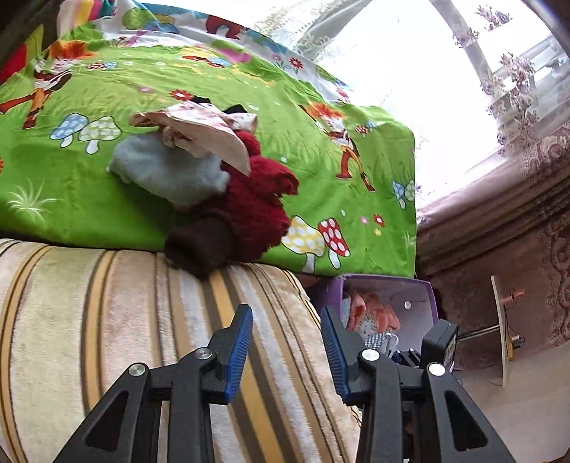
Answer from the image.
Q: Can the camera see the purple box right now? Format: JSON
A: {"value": true}
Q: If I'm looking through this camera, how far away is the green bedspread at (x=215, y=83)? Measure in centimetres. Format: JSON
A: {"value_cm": 33.8}
